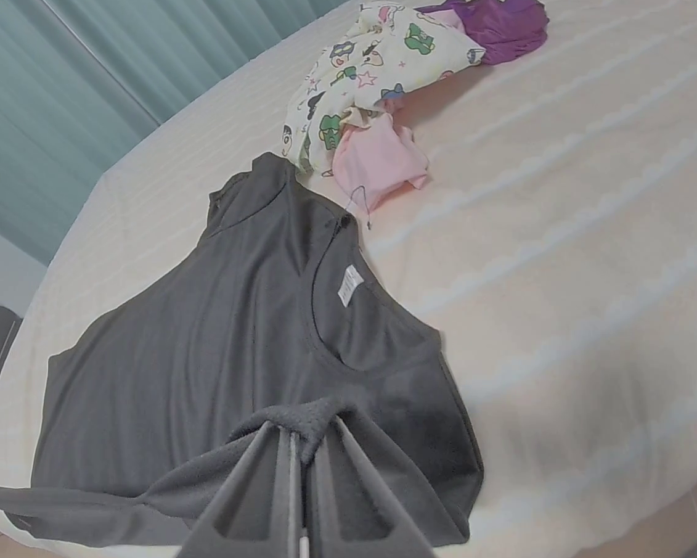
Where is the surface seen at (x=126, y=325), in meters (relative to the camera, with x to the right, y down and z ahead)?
(-0.327, 0.076, 0.403)

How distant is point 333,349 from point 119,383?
0.306 m

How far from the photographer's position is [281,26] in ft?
3.909

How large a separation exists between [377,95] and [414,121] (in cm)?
8.8

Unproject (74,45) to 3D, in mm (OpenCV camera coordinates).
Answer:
(-1274, -1115, 928)

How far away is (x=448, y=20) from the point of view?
383 mm

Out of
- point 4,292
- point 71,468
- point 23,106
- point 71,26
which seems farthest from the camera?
point 4,292

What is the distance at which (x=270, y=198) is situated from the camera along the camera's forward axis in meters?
0.398

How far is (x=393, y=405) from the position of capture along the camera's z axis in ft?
0.704

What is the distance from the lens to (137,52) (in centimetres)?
106.1

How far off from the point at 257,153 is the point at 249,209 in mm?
166

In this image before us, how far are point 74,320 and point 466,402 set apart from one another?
701 mm

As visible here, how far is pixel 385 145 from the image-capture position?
31.3cm

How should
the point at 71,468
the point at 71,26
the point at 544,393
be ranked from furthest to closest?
1. the point at 71,26
2. the point at 71,468
3. the point at 544,393

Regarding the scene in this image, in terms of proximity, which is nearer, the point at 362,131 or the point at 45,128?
the point at 362,131

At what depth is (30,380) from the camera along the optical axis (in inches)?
18.67

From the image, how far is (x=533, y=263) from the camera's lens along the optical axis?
233mm

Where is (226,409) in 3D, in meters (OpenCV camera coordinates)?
(-0.106, 0.120, 0.264)

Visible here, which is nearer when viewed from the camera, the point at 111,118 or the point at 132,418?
the point at 132,418

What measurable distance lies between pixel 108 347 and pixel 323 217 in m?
0.377

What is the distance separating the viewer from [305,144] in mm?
386

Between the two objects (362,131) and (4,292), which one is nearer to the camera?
(362,131)
